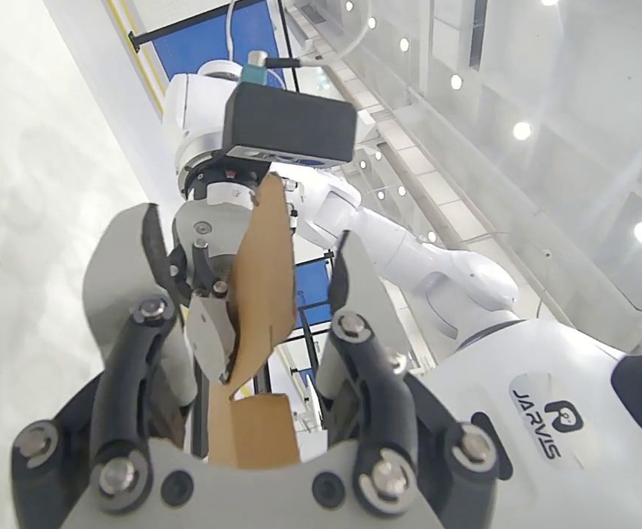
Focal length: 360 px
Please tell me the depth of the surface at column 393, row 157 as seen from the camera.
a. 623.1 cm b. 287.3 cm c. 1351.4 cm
a.
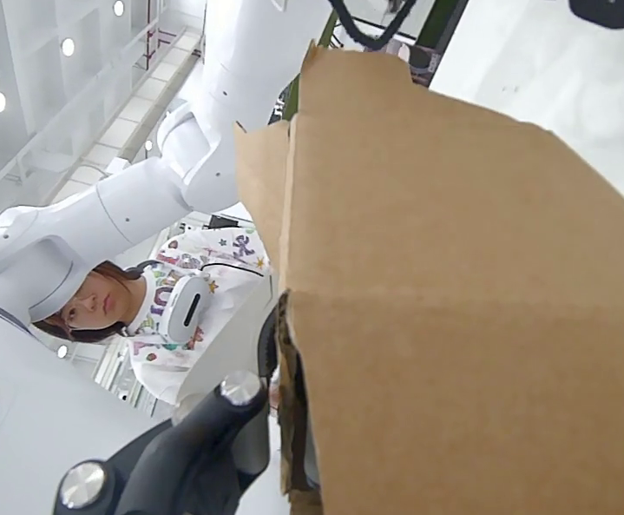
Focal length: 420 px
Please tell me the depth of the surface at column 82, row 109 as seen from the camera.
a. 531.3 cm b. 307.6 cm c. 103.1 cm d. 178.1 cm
a.
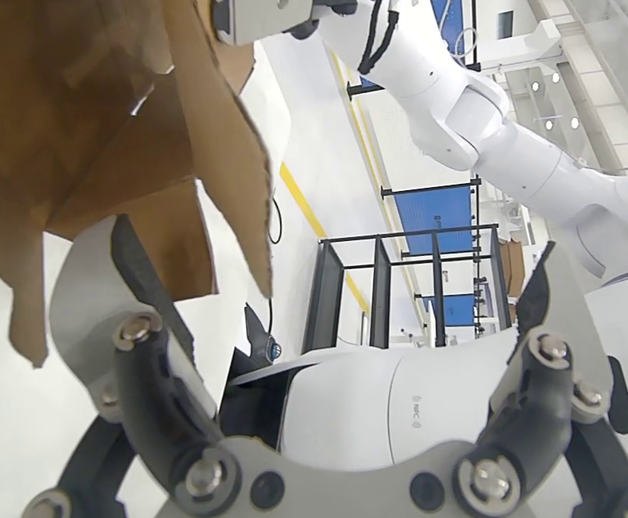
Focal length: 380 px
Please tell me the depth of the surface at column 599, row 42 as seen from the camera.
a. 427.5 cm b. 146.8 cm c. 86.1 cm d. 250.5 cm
a.
